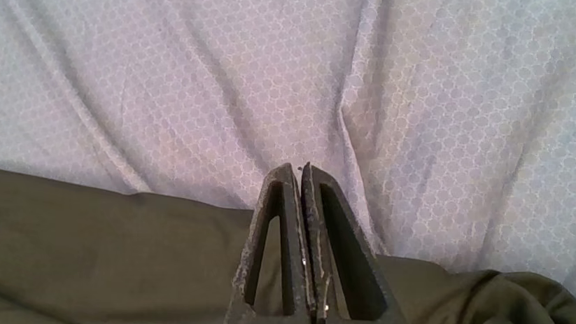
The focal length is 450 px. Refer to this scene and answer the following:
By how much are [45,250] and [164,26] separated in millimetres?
184

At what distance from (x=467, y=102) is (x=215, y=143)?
164mm

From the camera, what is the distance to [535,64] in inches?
11.23

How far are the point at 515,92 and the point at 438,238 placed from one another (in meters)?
0.100

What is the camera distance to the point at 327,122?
31.0 centimetres

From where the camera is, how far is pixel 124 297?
29.1cm

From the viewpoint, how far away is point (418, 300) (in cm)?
25.0

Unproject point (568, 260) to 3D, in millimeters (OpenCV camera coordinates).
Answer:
(161, 57, 265)

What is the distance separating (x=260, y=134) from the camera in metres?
0.313

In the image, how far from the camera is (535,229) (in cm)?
27.1

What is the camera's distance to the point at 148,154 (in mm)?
319

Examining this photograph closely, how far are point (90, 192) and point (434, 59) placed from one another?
0.248 metres

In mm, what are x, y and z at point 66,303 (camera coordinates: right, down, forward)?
(-152, 97, 297)

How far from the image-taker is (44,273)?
30.4 centimetres

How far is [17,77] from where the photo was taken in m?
0.347

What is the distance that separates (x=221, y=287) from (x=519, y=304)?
17.1cm

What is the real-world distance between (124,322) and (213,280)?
0.069 m

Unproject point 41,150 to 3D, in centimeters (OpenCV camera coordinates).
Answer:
(-18.6, -0.9, 33.3)
